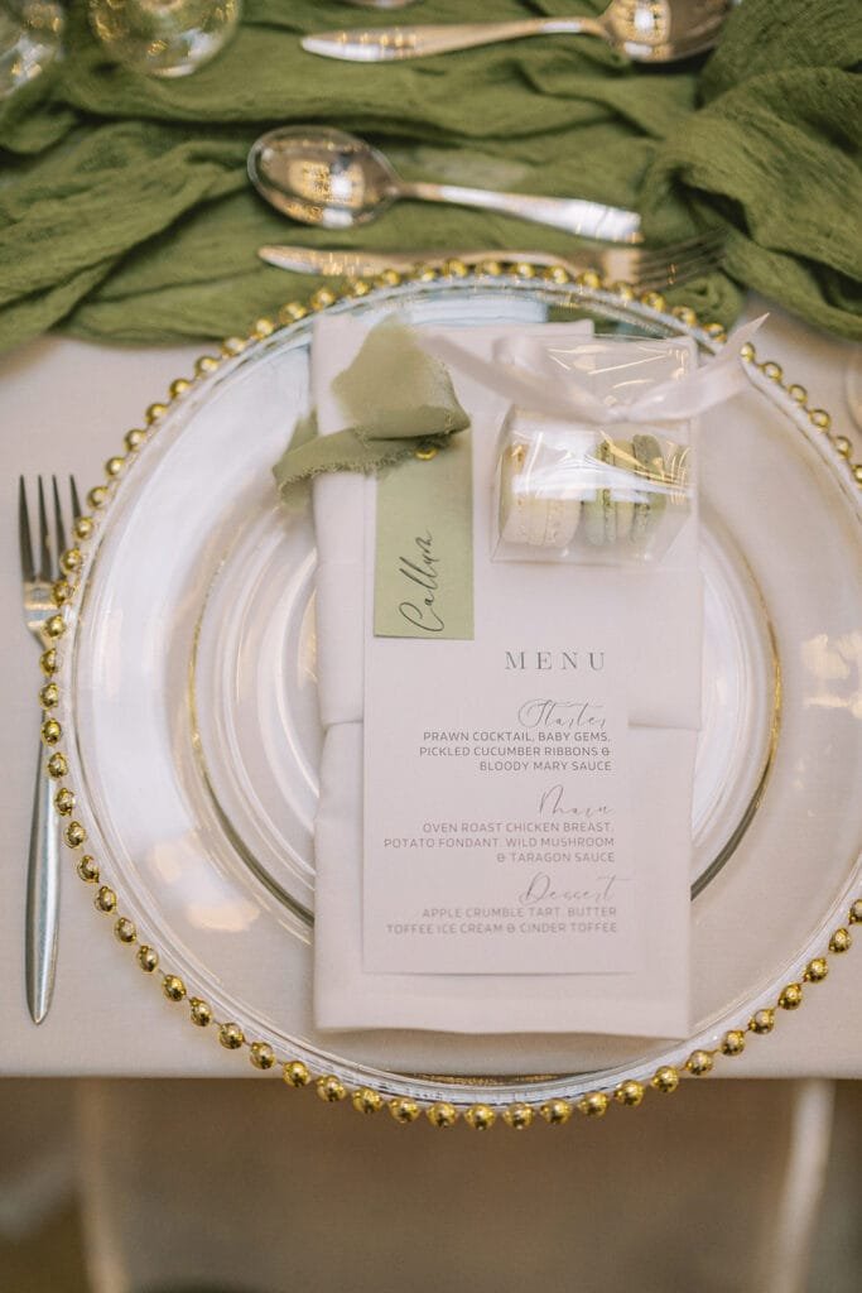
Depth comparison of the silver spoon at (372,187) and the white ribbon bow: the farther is the silver spoon.
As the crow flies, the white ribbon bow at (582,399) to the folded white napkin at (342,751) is 15.5 cm.
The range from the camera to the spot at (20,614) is 58.8 cm.
